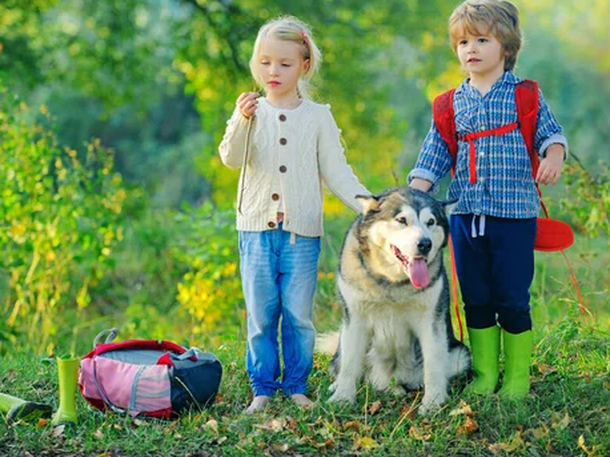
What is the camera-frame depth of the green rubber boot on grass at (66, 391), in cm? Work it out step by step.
Opposite edges: (65, 357), (63, 423)
Physical size parallel to the image plane: about 29.6 cm
Size in the image = sqrt((65 - 63)^2 + (423 - 357)^2) = 66 px
Focal length: about 780 px
Depth = focal length * physical size / size in the image = 780 * 29.6 / 66 = 349.8 cm
